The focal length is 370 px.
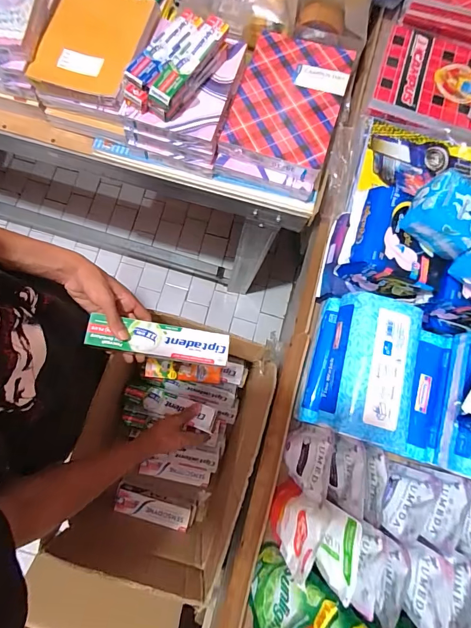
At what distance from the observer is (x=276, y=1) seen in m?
0.650

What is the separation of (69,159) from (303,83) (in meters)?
0.459

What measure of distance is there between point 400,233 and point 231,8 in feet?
1.790

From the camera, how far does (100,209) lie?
1.438 meters

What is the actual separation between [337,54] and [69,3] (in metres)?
0.506

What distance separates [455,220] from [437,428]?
30.5 cm

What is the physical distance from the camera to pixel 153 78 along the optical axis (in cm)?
52.2

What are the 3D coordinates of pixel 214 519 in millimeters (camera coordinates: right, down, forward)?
(-45, 396, 755)

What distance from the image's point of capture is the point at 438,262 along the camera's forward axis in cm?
51.6

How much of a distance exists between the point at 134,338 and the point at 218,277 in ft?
2.589

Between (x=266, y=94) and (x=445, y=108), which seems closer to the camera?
(x=266, y=94)

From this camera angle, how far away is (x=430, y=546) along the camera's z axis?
1.660 feet

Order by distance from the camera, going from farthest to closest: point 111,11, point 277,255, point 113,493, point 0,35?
point 277,255, point 113,493, point 111,11, point 0,35

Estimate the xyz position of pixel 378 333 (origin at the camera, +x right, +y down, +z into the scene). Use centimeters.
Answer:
(18.4, 2.2, 49.8)

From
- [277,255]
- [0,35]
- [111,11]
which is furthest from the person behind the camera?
[277,255]

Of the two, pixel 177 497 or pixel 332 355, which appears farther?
pixel 177 497

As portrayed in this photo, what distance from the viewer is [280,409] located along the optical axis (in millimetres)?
624

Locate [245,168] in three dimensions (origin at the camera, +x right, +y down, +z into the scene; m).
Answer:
(0.015, -0.258, 0.625)

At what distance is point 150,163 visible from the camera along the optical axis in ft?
2.117

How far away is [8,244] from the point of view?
0.458 meters

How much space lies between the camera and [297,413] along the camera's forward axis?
58.1cm

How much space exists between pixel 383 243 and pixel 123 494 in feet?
2.378

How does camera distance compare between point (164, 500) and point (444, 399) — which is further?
point (164, 500)
